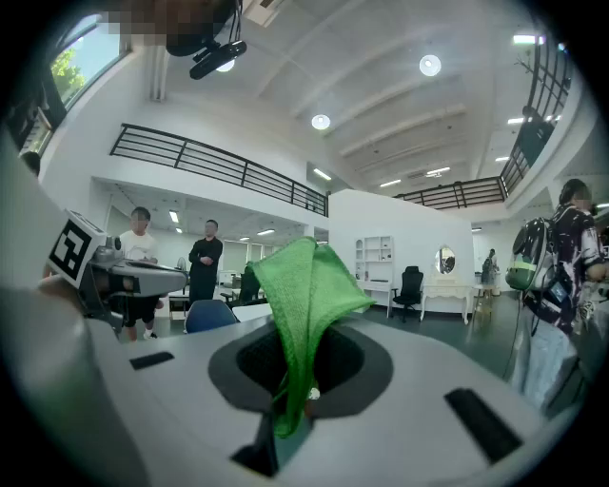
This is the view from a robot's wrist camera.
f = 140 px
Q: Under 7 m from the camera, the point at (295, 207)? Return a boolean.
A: true
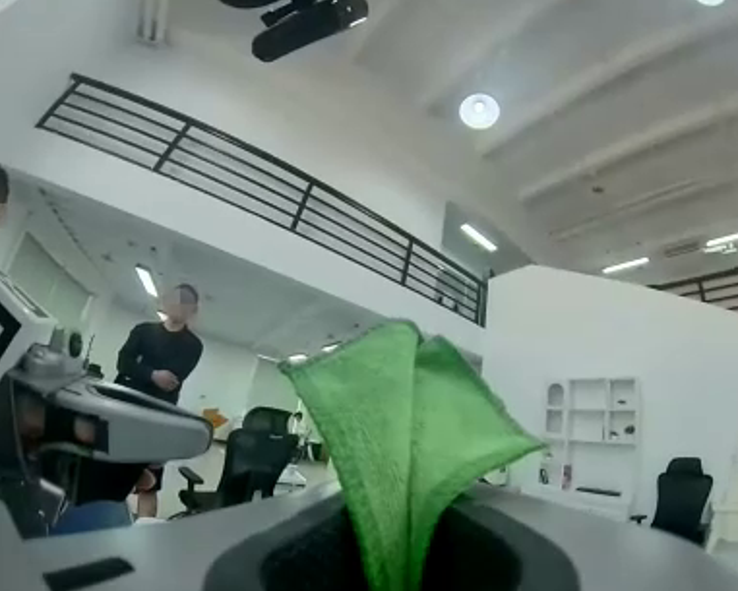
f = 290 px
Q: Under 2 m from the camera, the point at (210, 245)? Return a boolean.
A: false
